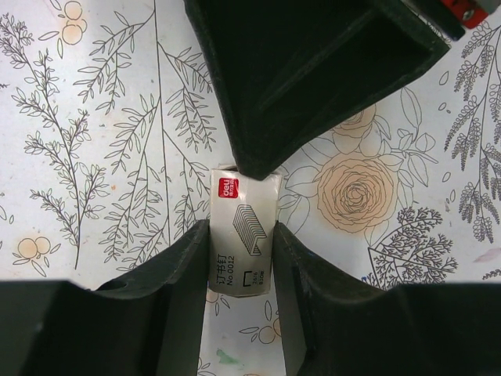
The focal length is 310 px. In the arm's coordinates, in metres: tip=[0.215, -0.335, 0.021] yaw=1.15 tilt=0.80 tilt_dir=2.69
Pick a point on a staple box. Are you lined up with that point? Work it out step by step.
Staple box: pixel (243, 236)
Where the gripper would land, going straight down: (241, 227)
Offset right in the image: about 0.000 m
Offset up in the image: about 0.000 m
Image right, in the arm's axes = (cos(yaw), sin(yaw)) = (cos(1.15), sin(1.15)) = (0.408, 0.913)
Image up, in the arm's axes = (-sin(yaw), cos(yaw)) = (-0.913, 0.408)
Move = offset right * image right + offset up * image up = 0.000 * (0.408, 0.913) + 0.000 * (-0.913, 0.408) = (0.000, 0.000) m
Goal = tip + move = (0.215, -0.335) + (0.000, 0.000) = (0.215, -0.335) m
Length of the move = sqrt(0.000^2 + 0.000^2) = 0.000 m
Lined up (within 0.02 m)? 0.000 < 0.02, so yes
